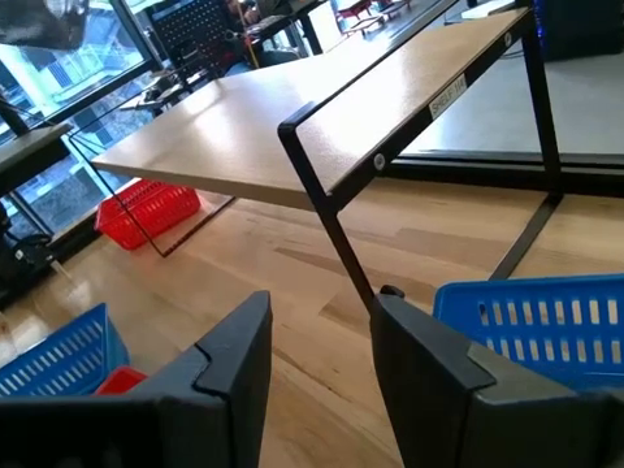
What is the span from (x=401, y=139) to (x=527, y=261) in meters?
0.16

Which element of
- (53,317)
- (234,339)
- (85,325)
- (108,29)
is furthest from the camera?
(108,29)

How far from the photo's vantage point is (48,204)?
277.3 cm

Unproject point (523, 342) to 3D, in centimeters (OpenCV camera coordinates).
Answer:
(11.3, 5.9, 23.4)

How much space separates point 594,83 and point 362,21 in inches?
103.06

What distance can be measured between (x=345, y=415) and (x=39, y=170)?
1.02 metres

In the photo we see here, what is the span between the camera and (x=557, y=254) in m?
0.30

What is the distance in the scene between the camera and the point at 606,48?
245.8 centimetres

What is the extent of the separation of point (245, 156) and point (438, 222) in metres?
0.20

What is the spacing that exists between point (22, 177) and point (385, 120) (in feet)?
3.38

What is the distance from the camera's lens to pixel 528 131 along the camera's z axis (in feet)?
7.10

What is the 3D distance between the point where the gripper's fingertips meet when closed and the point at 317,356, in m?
0.21

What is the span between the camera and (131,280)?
1.749 feet

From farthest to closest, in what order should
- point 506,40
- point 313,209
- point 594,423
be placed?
point 506,40
point 313,209
point 594,423

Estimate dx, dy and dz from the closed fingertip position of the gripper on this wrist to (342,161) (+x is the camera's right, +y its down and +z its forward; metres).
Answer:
(0.010, -0.052, 0.088)

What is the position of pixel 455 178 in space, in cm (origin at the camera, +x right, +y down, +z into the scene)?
(13.8, -5.4, 41.8)

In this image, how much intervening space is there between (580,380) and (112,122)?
3.47 metres

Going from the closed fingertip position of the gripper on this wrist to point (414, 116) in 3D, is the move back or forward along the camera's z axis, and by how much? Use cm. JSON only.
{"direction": "forward", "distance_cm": 10.2}

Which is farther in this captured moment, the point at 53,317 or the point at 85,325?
the point at 53,317

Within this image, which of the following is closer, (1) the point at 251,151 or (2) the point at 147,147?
(1) the point at 251,151

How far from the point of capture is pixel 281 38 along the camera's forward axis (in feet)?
10.83

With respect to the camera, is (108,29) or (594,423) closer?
(594,423)

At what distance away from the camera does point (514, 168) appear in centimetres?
37.3

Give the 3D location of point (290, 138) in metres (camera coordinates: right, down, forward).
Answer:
(-0.009, -0.038, 0.168)

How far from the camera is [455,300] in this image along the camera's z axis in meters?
0.23

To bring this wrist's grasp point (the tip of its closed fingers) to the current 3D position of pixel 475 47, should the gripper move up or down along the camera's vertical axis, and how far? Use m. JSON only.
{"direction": "up", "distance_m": 0.129}

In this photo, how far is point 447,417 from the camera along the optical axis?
0.223ft
